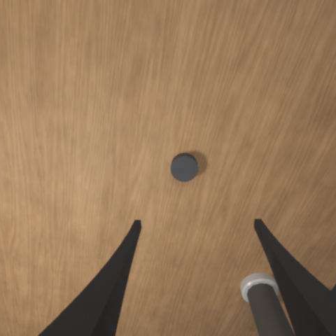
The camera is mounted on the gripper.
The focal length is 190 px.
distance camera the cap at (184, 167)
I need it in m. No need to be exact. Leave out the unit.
0.36
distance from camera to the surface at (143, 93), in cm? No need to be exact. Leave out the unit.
34
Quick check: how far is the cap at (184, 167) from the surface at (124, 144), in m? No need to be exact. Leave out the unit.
0.12
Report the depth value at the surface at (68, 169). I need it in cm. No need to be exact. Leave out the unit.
41
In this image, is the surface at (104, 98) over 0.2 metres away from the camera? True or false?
true
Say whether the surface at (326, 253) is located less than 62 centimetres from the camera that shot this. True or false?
true
